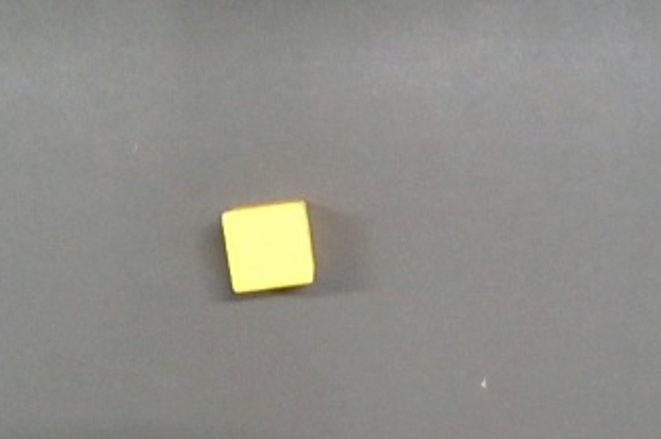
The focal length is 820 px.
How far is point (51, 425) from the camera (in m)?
0.568
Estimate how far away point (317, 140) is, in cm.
54.4
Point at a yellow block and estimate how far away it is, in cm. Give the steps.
Pixel: (269, 247)
Edge pixels: (226, 252), (312, 241)
Size in the image = √((312 - 226)² + (252 - 241)²) = 87 px
Real size ≈ 5.4 cm
Depth = focal length × real size / size in the image = 820 × 5.4 / 87 = 50.9 cm
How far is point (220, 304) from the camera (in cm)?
56.0
